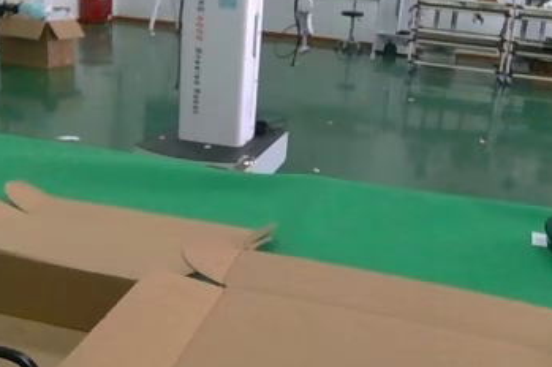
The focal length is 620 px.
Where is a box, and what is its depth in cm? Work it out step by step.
Position in the image: (32, 43)
Edge pixels: (1, 40), (75, 45)
Size in pixels = sqrt((75 - 1)^2 + (45 - 40)^2) = 74 px
Actual size ≈ 58.7 cm
Distance = focal length * actual size / size in pixels = 620 * 58.7 / 74 = 491.8 cm
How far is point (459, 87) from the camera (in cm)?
552.4
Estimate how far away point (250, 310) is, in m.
0.46
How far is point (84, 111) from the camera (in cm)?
399.2
